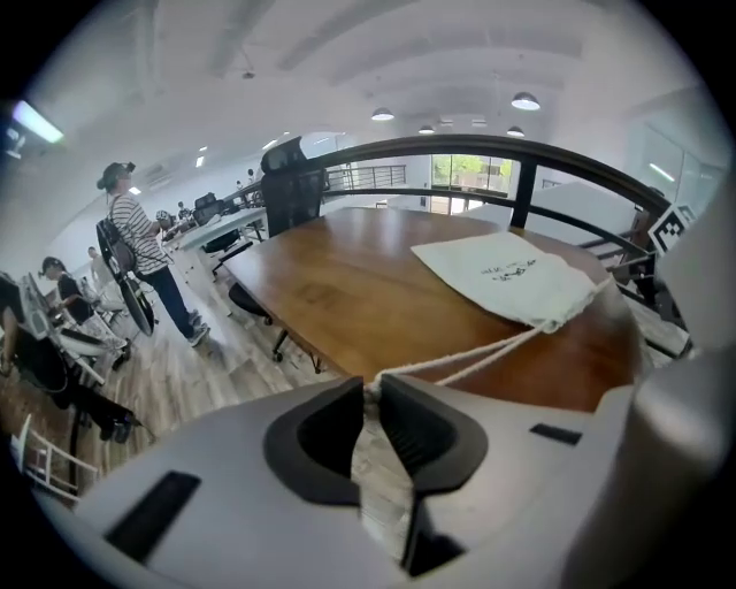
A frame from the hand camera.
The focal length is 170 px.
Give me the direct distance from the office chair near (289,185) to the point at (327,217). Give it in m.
Approx. 0.48 metres

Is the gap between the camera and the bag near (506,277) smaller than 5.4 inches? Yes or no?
No

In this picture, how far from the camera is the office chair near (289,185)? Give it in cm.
Approx. 86 centimetres

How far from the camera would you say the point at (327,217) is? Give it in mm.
Approx. 669 millimetres

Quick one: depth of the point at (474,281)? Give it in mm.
Approx. 250 millimetres

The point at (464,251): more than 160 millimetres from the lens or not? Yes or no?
Yes

